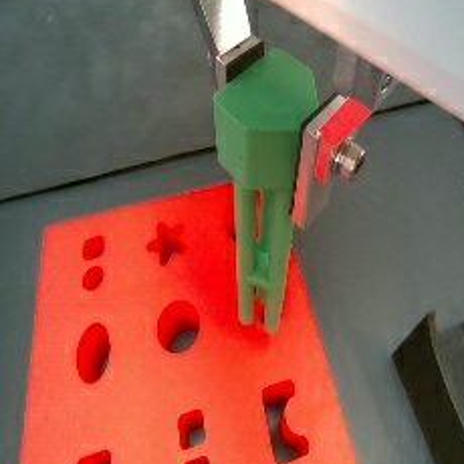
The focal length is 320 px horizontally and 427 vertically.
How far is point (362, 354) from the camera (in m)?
0.306
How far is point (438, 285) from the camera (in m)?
0.340
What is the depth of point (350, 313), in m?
0.324
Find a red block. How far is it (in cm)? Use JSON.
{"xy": [111, 386], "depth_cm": 24.0}
